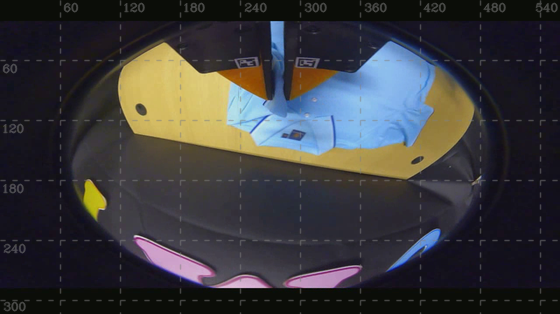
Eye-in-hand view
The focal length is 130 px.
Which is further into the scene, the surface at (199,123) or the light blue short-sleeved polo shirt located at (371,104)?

The surface at (199,123), it's more distant.

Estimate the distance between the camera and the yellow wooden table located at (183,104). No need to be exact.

I'd estimate 235 mm.

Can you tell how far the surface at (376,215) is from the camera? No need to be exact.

I'd estimate 189 mm.

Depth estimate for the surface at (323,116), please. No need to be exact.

Looks like 235 mm.

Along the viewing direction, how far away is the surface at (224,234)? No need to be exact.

It's 133 mm away.

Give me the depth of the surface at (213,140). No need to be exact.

That's 323 mm.

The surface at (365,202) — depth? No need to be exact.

That's 232 mm.

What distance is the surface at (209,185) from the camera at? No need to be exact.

It's roughly 217 mm from the lens.

